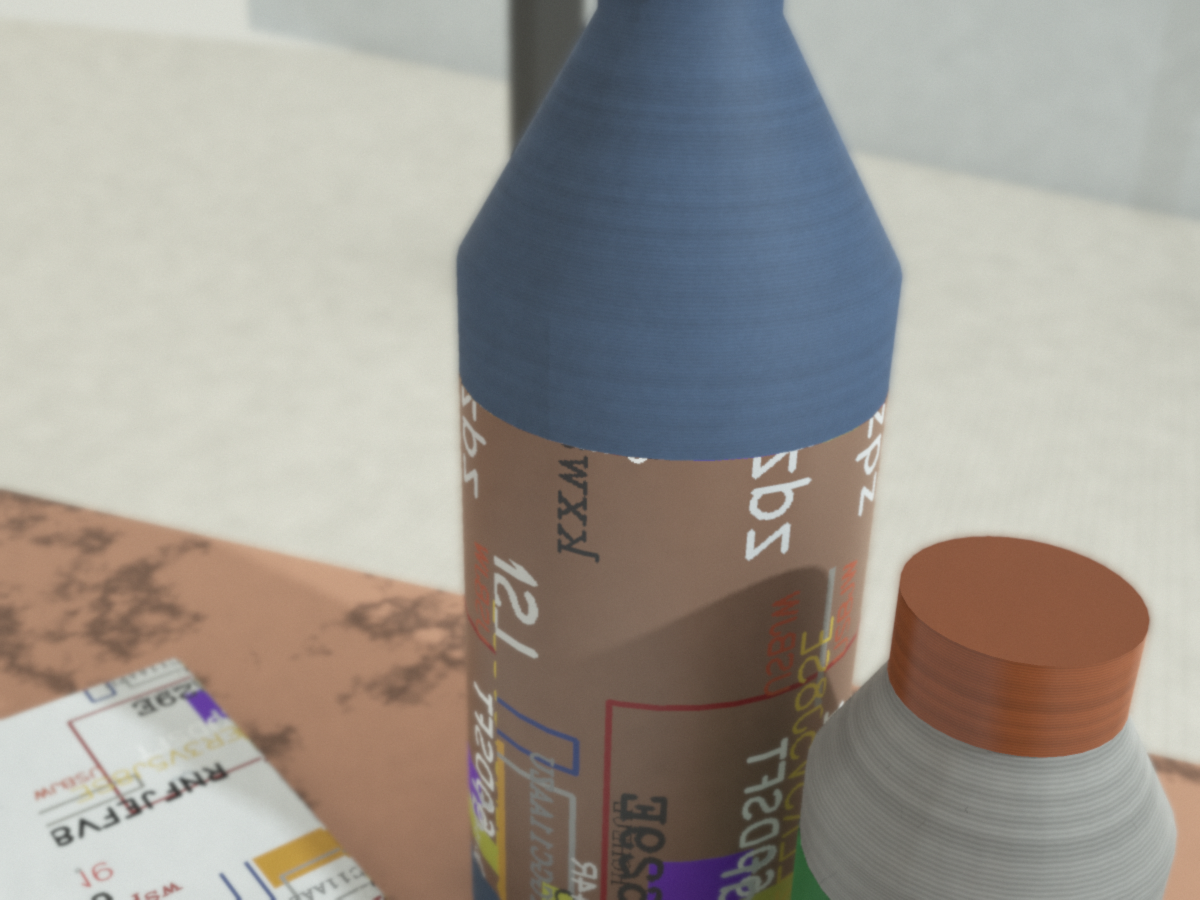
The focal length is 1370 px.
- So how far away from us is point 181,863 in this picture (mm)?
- Roughly 241 millimeters
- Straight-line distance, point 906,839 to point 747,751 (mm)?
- Roughly 44 millimeters
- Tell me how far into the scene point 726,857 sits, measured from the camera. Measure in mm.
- Roughly 217 millimeters
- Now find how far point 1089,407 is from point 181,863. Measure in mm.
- Roughly 2213 millimeters
